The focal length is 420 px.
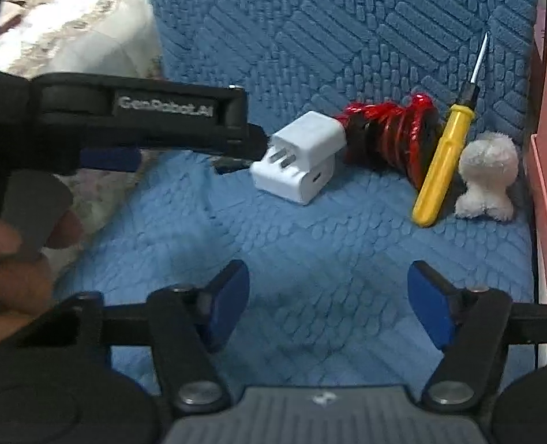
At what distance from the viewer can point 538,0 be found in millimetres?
256

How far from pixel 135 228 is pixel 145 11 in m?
0.248

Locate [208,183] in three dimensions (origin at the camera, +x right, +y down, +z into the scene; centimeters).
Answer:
(-6.2, -3.6, 40.0)

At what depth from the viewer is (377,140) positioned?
34.9 cm

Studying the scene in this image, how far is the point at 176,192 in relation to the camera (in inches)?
15.77

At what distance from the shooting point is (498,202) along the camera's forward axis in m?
0.287

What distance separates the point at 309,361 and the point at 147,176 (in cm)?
26.7

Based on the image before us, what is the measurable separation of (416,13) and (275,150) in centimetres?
16.7

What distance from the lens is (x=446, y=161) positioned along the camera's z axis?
29.2 cm

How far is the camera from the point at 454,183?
1.034ft

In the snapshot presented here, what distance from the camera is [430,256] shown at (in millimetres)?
286

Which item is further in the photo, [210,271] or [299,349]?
[210,271]

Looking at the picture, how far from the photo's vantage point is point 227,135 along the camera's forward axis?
17.5 cm

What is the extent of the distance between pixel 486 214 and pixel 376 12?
190 millimetres

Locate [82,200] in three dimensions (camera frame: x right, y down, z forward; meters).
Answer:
(-0.174, -0.015, 0.359)

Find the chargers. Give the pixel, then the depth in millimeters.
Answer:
(299, 155), 344 millimeters

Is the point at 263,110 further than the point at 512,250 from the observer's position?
Yes

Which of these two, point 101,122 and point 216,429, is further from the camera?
point 101,122
